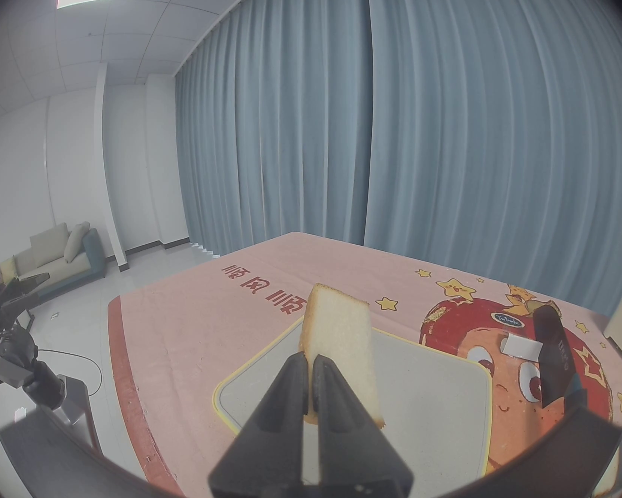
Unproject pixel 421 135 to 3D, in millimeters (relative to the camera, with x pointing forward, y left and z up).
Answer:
(724, -489, 512)

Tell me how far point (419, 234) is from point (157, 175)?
11.496 ft

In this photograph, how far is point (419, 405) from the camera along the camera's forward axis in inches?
5.42

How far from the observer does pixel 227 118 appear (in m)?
1.54

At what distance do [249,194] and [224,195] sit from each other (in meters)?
0.44

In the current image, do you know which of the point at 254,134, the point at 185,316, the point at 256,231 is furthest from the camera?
the point at 256,231

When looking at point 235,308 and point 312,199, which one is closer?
point 235,308

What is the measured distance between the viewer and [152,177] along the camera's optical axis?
95.12 inches

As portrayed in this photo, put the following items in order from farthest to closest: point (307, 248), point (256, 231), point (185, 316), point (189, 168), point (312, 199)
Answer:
1. point (189, 168)
2. point (256, 231)
3. point (312, 199)
4. point (307, 248)
5. point (185, 316)

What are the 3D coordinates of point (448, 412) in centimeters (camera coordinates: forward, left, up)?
(12.4, -13.1, -15.4)

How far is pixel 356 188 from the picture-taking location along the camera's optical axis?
99.0cm

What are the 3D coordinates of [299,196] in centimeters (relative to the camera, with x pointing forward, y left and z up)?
(130.0, 8.1, 35.7)

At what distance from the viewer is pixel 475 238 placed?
703mm

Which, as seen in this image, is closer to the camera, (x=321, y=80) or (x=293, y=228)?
(x=321, y=80)

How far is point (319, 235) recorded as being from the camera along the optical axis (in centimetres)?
126.5

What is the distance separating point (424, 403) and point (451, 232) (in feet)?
2.80

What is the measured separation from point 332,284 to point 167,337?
287mm

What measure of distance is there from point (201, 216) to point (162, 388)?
8.889 ft

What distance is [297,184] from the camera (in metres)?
1.29

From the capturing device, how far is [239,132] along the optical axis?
1.49 m

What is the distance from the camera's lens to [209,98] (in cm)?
163.1

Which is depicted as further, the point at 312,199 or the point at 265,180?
the point at 265,180

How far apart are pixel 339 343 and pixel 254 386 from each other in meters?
0.14
